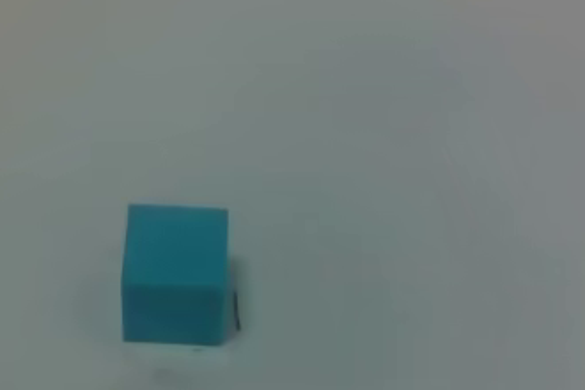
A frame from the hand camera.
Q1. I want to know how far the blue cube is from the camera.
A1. 16.5 inches.

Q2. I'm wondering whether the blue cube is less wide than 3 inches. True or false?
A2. True.

